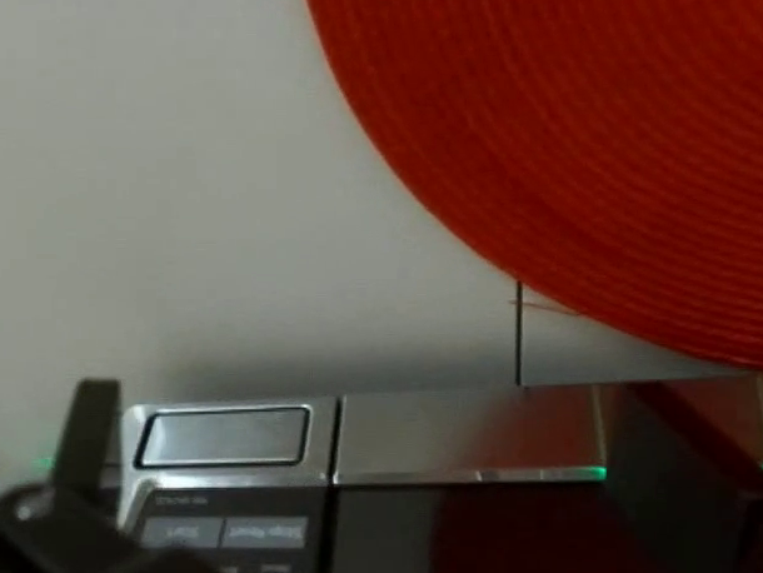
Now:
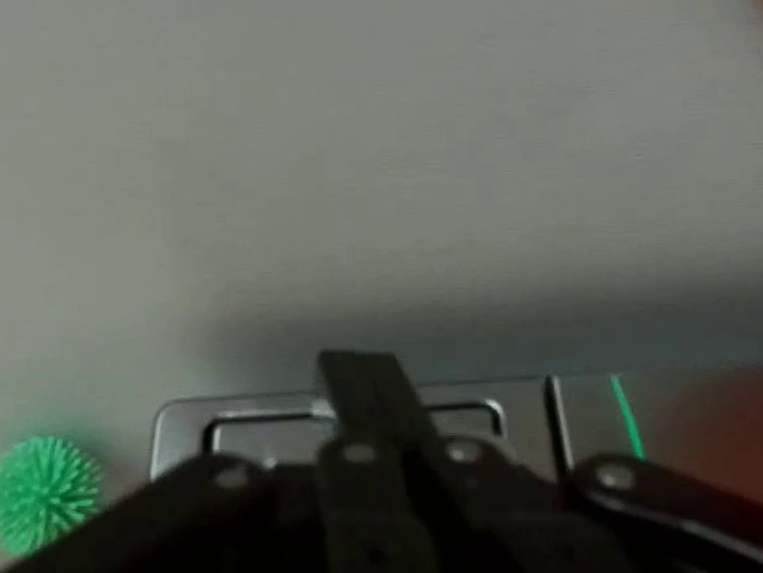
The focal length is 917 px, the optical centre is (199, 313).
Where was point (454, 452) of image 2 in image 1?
on the gripper
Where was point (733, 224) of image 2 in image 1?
[447, 314]
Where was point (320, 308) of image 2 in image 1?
[231, 361]
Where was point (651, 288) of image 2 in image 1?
[417, 356]
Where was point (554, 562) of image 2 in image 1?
on the gripper
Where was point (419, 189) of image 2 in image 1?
[271, 283]
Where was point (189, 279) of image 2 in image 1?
[154, 336]
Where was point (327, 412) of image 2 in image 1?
on the gripper
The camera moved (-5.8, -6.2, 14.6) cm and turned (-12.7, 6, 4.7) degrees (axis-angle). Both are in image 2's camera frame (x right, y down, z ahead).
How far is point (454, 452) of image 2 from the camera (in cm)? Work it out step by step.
Same point in image 1: it moves with the camera, so can't triangulate
Estimated depth ≈ 12.7 cm
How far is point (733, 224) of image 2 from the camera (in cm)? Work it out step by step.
Same point in image 1: (447, 314)
Lens distortion: small
Corrected for the turn = (447, 314) rotated by (12.7, -6, -4.7) degrees = (342, 93)
Disparity in x = 342 − 733 = -391 px
Pixels from centre = 342 − 199 = 143 px
Depth = (focal length × move right − pixels from centre × move ahead) ÷ disparity = (917 × (-5.8) − 143 × 14.6) ÷ (-391) = (-5318.6 − 2087.8) ÷ (-391) = -7406.4 ÷ (-391) = 18.9 cm
